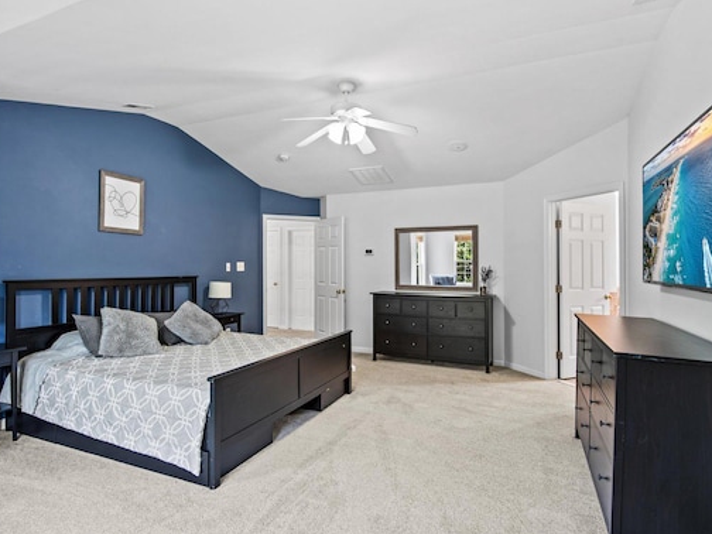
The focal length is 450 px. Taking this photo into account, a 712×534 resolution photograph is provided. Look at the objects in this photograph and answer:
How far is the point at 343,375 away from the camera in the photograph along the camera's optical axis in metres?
4.28

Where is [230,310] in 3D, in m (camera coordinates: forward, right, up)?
(5.61, -1.59, -0.55)

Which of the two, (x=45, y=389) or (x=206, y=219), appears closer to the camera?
(x=45, y=389)

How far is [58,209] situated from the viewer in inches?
144

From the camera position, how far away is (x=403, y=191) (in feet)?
20.3

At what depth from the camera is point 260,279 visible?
614 centimetres

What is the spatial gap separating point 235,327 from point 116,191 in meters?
2.05

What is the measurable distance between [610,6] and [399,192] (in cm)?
385

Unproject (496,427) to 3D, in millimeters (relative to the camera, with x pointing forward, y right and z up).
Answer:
(3520, 1093, -1252)

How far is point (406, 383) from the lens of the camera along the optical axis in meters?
4.74

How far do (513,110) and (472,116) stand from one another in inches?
13.9

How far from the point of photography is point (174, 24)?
2.33m

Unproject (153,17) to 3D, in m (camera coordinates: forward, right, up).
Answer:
(2.25, -1.04, 1.28)

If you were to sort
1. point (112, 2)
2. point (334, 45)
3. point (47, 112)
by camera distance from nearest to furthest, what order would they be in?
point (112, 2) < point (334, 45) < point (47, 112)

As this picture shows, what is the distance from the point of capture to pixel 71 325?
3.70 m

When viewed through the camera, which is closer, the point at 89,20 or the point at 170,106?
the point at 89,20

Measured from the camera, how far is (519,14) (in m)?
2.44

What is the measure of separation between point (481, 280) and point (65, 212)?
181 inches

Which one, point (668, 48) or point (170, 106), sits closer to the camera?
point (668, 48)

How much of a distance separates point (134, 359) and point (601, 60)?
3997 mm

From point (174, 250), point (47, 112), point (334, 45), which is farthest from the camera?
point (174, 250)

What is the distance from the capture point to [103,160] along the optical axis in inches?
158

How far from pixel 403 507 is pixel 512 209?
160 inches
